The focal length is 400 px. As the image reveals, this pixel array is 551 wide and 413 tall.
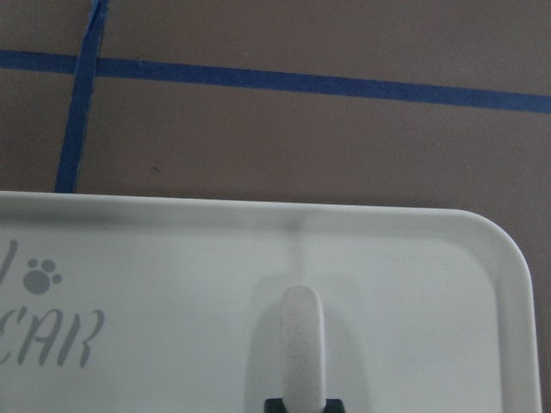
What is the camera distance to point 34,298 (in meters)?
0.17

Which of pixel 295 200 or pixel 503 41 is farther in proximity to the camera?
pixel 503 41

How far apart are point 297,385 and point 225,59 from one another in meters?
0.16

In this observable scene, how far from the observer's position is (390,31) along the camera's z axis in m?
0.21

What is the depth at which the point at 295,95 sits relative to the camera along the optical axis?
201 millimetres

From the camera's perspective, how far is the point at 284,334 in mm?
166

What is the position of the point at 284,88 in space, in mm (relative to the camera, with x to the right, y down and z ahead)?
(4, -61, 201)

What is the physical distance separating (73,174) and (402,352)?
0.560ft

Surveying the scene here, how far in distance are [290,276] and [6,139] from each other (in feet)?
0.49

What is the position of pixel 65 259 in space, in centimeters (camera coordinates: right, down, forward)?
(-9.3, 2.2, 17.7)

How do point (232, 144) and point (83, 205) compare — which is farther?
point (232, 144)

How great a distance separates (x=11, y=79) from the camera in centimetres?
19.5

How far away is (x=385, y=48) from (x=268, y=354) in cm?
16.2

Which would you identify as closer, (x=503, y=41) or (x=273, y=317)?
(x=273, y=317)

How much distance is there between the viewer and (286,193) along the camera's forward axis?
19.0cm

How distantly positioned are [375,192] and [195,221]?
0.09 m

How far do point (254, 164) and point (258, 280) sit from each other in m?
0.06

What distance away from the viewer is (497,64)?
0.21 meters

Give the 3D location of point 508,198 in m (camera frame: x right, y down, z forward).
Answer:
(0.113, -0.005, 0.195)

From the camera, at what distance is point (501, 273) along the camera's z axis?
182mm

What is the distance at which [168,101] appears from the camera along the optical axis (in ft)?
0.65
